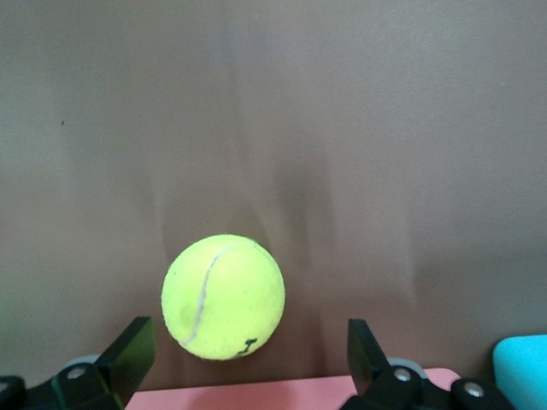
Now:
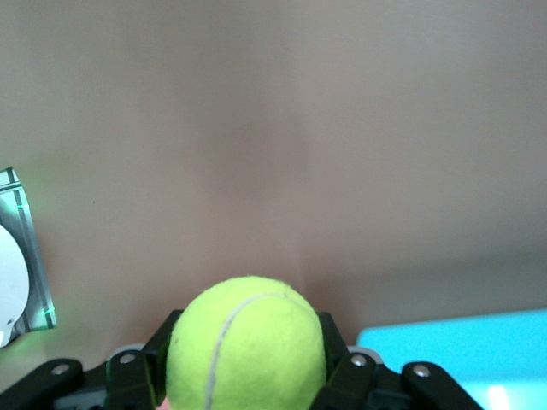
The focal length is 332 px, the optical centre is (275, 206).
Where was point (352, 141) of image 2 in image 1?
[507, 36]
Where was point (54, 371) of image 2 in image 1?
on the gripper
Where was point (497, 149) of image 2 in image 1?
out of view
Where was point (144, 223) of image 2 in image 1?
[151, 155]
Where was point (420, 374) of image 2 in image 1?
on the gripper
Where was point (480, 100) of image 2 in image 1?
out of view
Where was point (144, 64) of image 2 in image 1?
out of view
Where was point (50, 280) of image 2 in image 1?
out of view
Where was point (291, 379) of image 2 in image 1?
moved
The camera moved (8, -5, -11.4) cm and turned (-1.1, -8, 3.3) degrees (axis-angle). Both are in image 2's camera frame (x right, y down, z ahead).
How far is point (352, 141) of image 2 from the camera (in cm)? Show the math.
Same point in image 1: (507, 36)
Lens distortion: small
Without the rotation = (507, 36) rotated by (1.1, 8, -3.3) degrees = (575, -9)
Shift in x = 575 - 352 = 223 px
Pixels from centre = 575 - 275 = 300 px
Depth = (focal length * move right - pixels from centre * move ahead) / shift = (332 * 8 - 300 * (-11.4)) / 223 = (2656 - (-3420)) / 223 = 6076 / 223 = 27.2 cm
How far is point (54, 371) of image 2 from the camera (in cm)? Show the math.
Same point in image 1: it moves with the camera, so can't triangulate
Depth ≈ 10.4 cm
